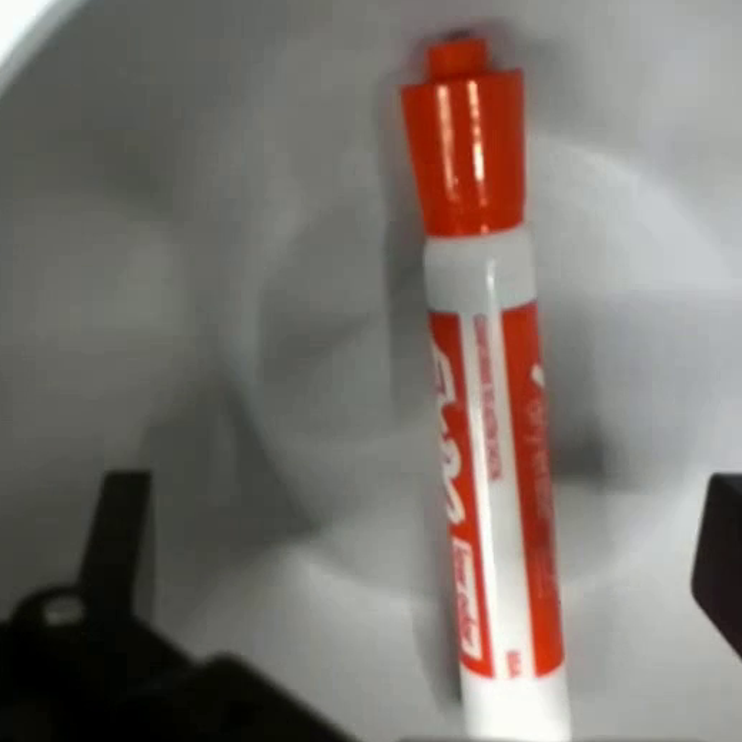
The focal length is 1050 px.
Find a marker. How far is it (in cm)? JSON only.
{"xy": [491, 421], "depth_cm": 16.6}
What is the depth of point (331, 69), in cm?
14.8
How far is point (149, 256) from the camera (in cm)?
15.6
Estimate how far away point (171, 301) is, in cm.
16.6
